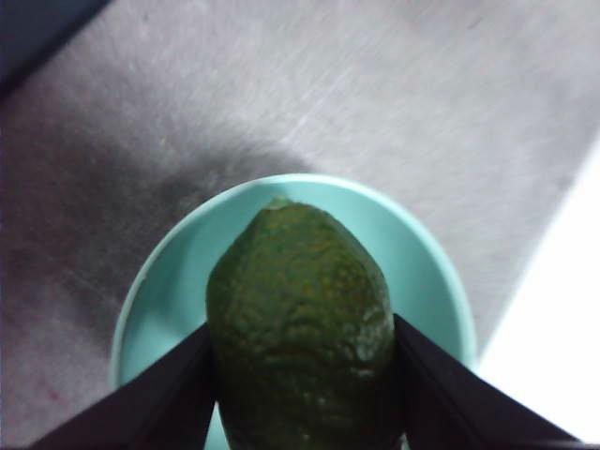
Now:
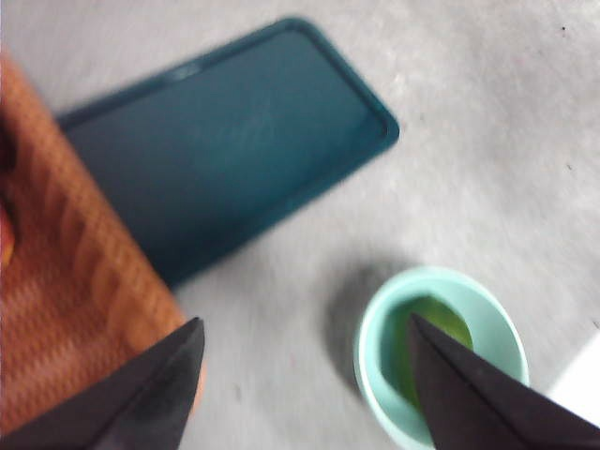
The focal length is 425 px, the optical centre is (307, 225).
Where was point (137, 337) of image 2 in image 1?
out of view
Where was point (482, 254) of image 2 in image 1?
[382, 109]
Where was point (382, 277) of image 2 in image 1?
[209, 193]
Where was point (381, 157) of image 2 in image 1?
out of view
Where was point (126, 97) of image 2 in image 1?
out of view
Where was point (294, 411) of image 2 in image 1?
out of view
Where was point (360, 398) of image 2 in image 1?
hidden
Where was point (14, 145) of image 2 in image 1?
out of view
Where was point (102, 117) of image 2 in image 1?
out of view
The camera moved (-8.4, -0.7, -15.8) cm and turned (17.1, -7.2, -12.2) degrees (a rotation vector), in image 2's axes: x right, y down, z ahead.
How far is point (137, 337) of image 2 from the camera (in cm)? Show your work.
Match in image 1: out of view, so can't triangulate
Depth ≈ 26.1 cm
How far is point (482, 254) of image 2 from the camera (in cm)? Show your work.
Match in image 1: (382, 109)
Lens distortion: small
Corrected for the turn = (382, 109) rotated by (-17.1, 7.2, 12.2) degrees = (445, 260)
Shift in x = 445 - 482 = -37 px
Pixels from centre = 445 - 307 = 138 px
Depth = (focal length · move right - pixels from centre · move ahead) / shift = (425 · (-8.4) - 138 · (-15.8)) / (-37) = (-3570 - (-2180.4)) / (-37) = -1389.6 / (-37) = 37.6 cm
